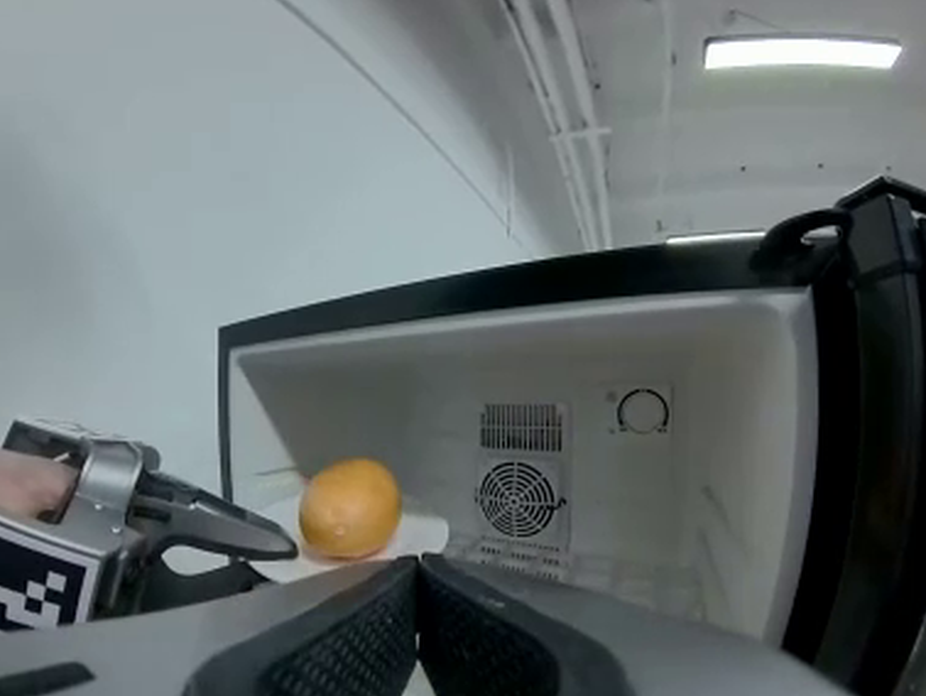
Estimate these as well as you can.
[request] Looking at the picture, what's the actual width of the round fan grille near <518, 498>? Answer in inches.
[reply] 3.2
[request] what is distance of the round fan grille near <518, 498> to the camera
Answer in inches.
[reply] 13.8
